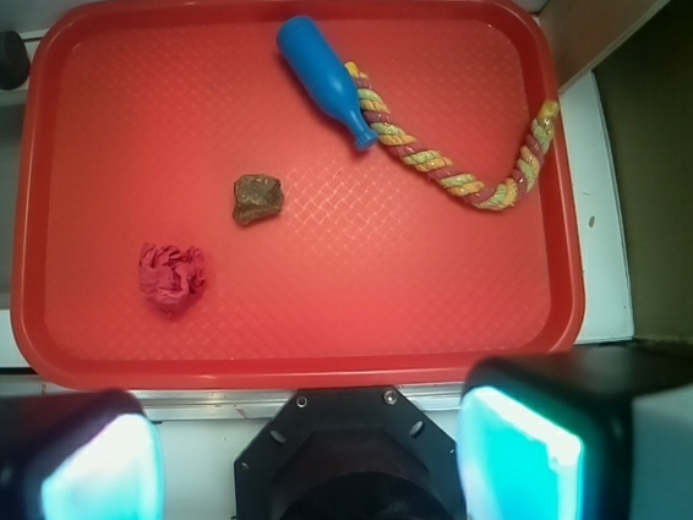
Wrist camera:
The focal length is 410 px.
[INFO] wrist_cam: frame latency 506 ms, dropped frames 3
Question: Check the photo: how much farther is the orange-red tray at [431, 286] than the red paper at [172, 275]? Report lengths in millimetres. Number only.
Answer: 49

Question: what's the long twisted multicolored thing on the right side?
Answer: It's a piece of thick twisted rope.

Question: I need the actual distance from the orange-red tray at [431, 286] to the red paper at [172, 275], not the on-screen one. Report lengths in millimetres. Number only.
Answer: 181

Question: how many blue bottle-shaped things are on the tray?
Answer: There is one.

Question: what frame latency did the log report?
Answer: The log reported a frame latency of 506 ms.

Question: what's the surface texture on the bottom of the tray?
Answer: Fine embossed basketweave-like pattern

